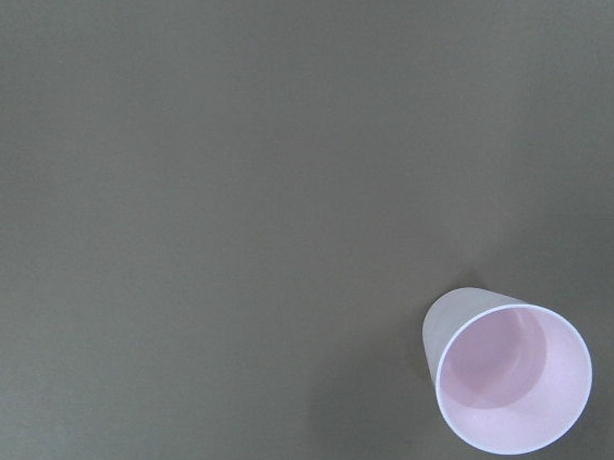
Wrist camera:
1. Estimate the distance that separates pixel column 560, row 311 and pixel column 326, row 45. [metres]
About 0.227 m
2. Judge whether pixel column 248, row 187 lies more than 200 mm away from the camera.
Yep
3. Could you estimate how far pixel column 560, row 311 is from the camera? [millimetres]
About 325 mm
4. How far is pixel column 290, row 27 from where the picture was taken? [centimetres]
About 31.3 cm
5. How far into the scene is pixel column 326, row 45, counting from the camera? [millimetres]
About 313 mm
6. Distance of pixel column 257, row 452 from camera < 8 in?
Nope
